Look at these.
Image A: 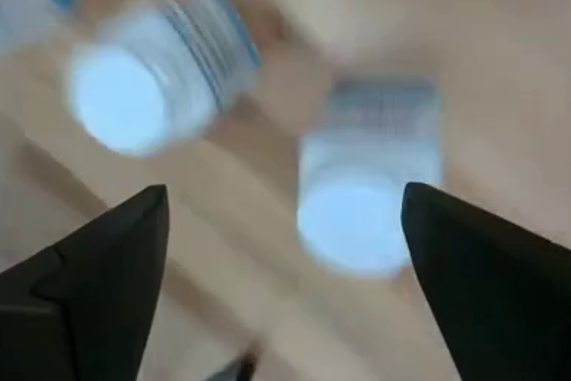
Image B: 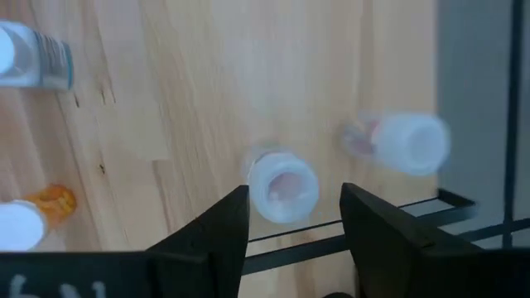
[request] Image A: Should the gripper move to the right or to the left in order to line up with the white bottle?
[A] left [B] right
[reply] B
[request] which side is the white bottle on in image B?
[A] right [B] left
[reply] B
